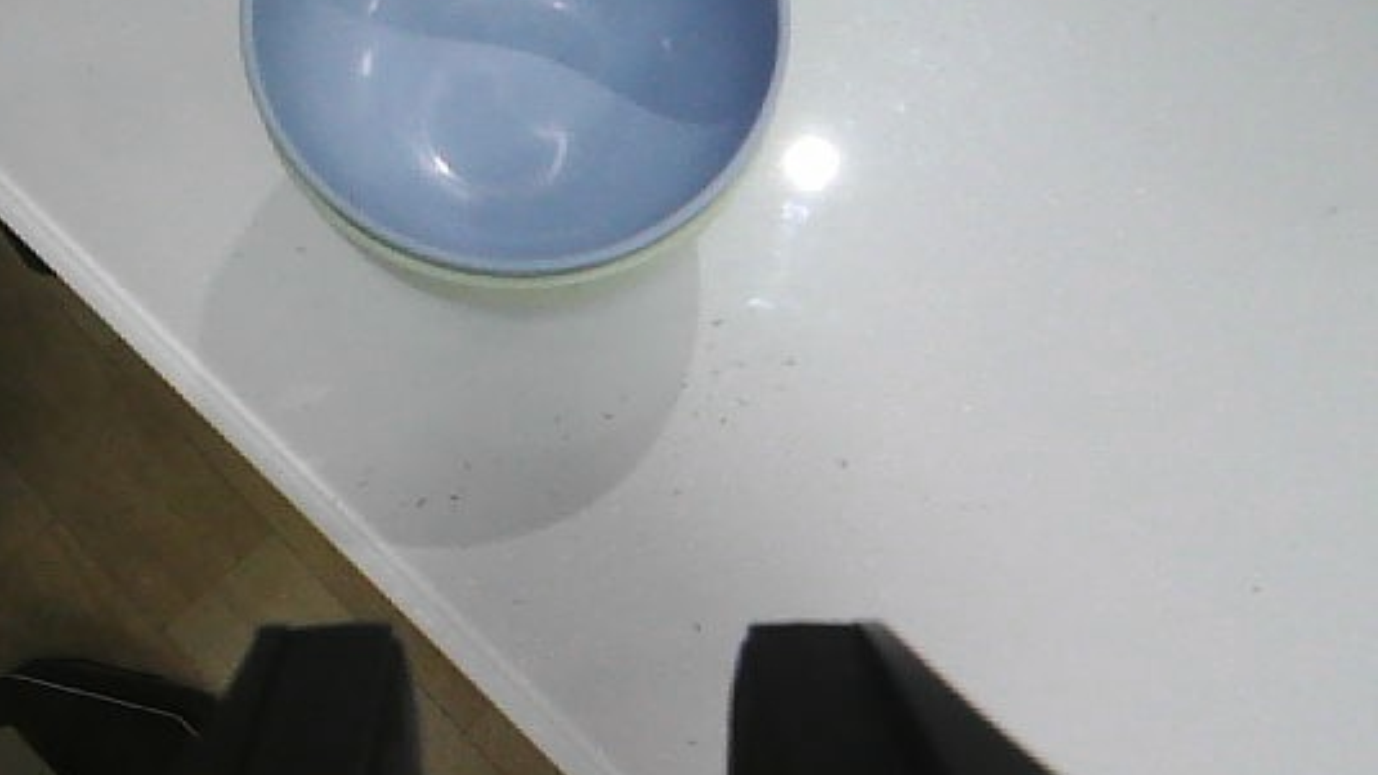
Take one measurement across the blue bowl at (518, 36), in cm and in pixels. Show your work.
Actual span ≈ 13.5 cm
Opposite edges: (243, 36), (781, 36)
Span in the image = 781 - 243 = 538 px
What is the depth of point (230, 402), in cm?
35.8
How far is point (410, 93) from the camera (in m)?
0.36
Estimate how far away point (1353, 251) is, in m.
0.38
